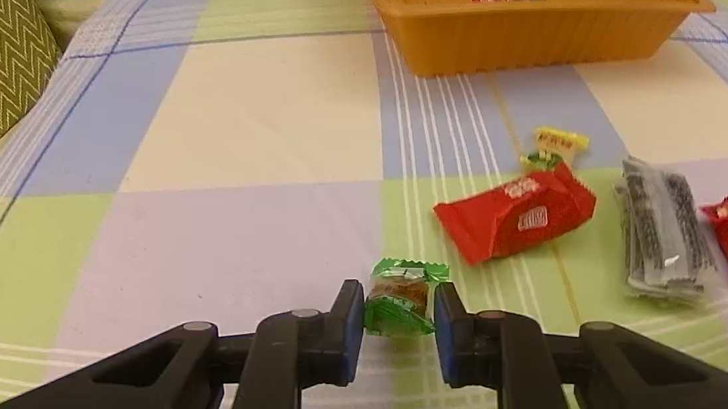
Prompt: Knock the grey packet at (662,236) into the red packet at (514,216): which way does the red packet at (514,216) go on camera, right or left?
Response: Left.

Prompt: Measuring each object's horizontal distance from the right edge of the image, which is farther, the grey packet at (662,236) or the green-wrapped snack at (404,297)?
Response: The green-wrapped snack.

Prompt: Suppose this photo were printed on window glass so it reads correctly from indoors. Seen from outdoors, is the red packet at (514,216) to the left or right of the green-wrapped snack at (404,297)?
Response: Left.

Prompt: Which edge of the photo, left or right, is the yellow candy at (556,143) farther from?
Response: Left.

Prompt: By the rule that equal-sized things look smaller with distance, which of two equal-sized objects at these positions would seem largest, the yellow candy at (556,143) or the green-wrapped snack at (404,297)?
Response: The green-wrapped snack.

